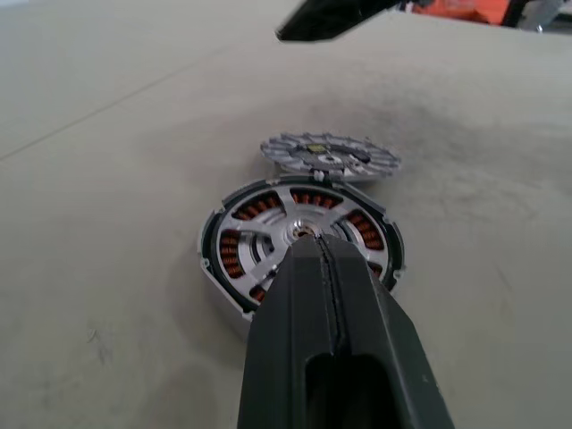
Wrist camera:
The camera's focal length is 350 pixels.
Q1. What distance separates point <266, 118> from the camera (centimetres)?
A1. 30.7 centimetres

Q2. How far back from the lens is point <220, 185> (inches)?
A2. 9.4 inches

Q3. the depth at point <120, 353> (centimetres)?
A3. 15.3 centimetres

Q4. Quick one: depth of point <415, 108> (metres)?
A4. 0.333 metres

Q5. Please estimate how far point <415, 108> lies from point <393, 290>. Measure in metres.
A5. 0.234 metres

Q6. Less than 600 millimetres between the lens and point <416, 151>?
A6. Yep

